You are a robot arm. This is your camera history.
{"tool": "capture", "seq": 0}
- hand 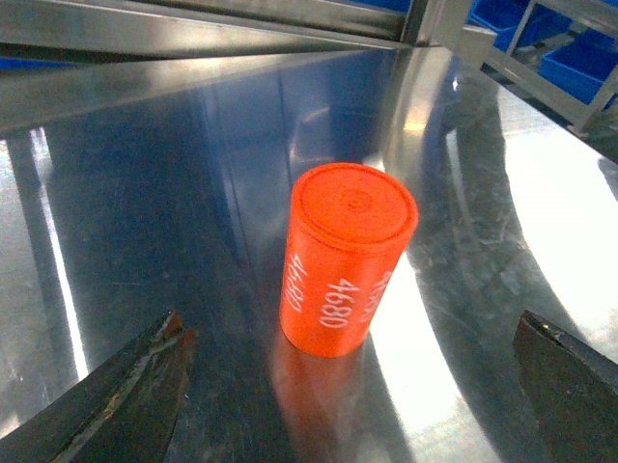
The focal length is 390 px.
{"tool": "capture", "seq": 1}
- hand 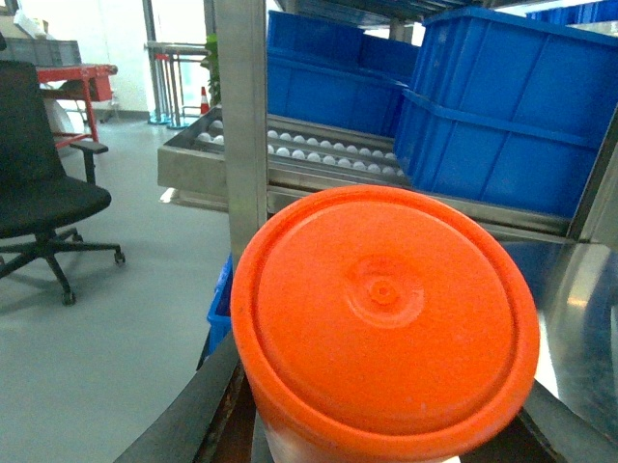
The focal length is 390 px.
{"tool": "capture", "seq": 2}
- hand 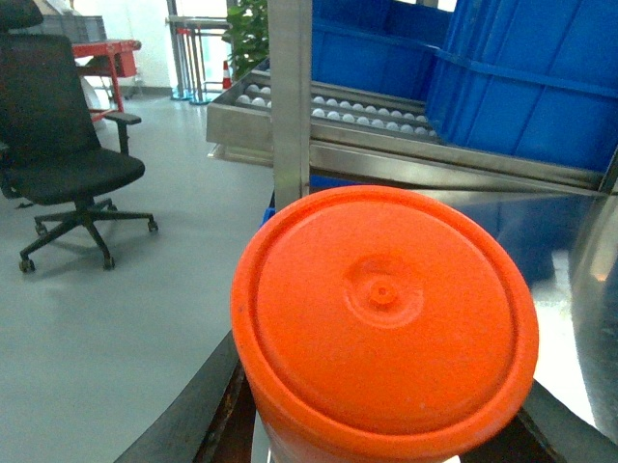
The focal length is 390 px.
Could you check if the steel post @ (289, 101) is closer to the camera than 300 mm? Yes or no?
no

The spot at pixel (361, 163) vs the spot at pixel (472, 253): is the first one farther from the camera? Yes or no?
yes

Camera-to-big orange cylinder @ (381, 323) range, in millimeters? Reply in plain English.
Looks like 63 mm.

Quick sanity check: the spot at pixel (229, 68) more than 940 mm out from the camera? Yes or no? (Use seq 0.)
no

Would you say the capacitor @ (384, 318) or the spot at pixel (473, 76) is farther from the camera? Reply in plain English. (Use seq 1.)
The spot at pixel (473, 76), I'd say.

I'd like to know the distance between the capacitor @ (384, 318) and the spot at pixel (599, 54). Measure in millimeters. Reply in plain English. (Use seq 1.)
Around 797 mm.

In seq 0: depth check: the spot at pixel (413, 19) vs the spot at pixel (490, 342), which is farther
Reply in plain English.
The spot at pixel (413, 19) is farther.

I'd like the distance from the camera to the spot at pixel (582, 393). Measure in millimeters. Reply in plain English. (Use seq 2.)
Looks like 334 mm.

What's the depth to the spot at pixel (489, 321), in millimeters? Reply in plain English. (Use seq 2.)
I'd say 64 mm.

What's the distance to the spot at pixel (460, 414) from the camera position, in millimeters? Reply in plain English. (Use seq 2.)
59 mm from the camera.

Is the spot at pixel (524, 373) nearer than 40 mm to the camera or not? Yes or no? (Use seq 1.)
no

